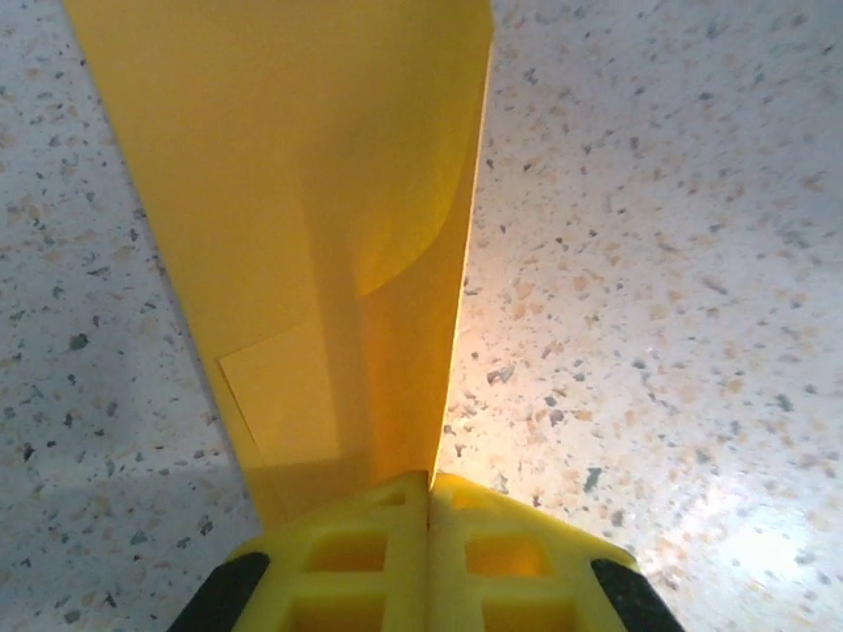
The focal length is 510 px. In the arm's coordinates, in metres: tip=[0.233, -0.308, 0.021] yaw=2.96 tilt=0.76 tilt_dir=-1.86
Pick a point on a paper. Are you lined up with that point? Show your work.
Paper: at (304, 198)
Spot straight below the gripper: (423, 499)
Error right in the picture ≈ -0.028 m
Error up in the picture ≈ 0.065 m
Picture right, in the arm's axes = (cos(yaw), sin(yaw)) = (cos(2.96), sin(2.96)) = (-0.984, 0.181)
Picture up, in the arm's axes = (-sin(yaw), cos(yaw)) = (-0.181, -0.984)
Move = error right * picture right + error up * picture up = -0.028 * (-0.984, 0.181) + 0.065 * (-0.181, -0.984) = (0.016, -0.069) m
Target = tip + move = (0.233, -0.308) + (0.016, -0.069) = (0.249, -0.377) m
Length of the move = sqrt(0.016^2 + (-0.069)^2) = 0.071 m
Lined up (within 0.02 m)? 0.071 >= 0.02, so no
